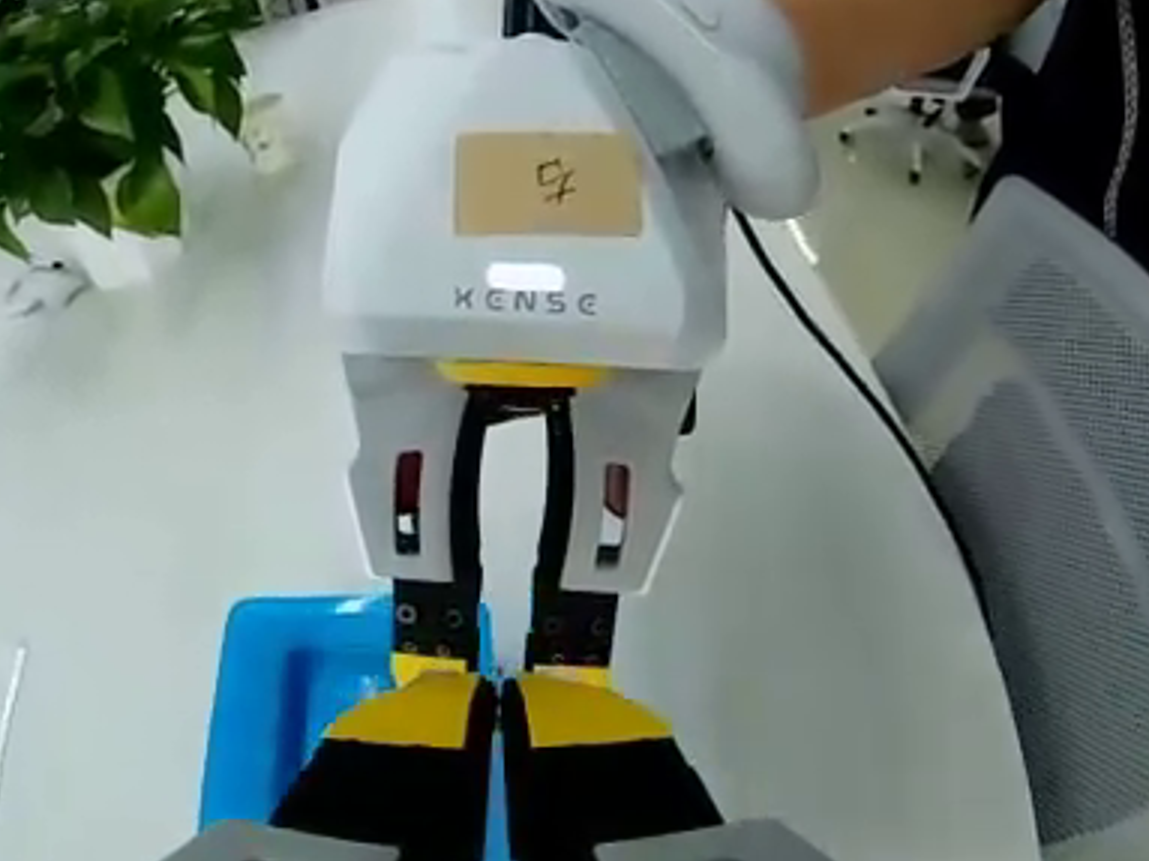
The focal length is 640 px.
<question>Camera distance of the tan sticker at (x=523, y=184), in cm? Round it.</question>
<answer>Estimated at 8 centimeters.</answer>
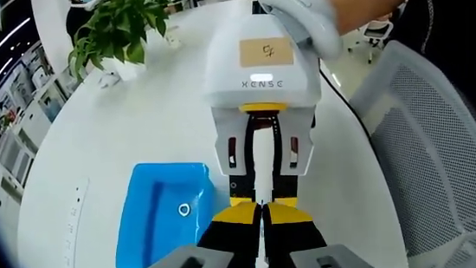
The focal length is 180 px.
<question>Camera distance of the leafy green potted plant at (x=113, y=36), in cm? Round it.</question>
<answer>Estimated at 35 centimeters.</answer>
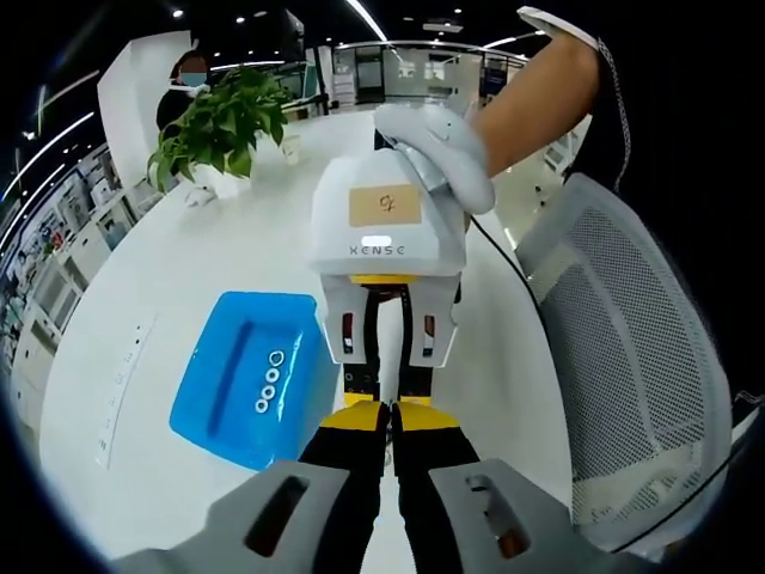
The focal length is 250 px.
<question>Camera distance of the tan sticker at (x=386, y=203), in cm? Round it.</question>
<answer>Estimated at 9 centimeters.</answer>
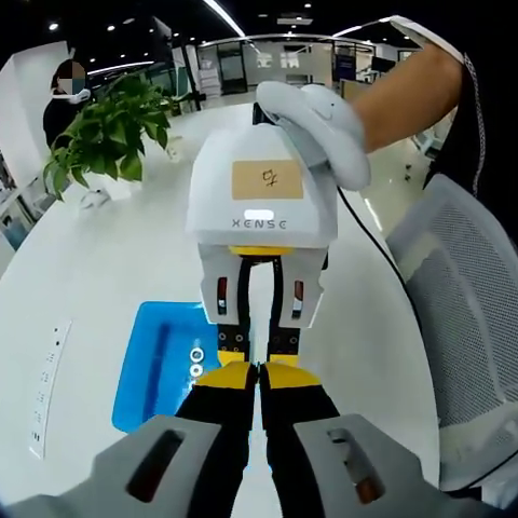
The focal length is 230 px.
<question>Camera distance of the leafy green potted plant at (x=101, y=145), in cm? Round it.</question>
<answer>Estimated at 39 centimeters.</answer>
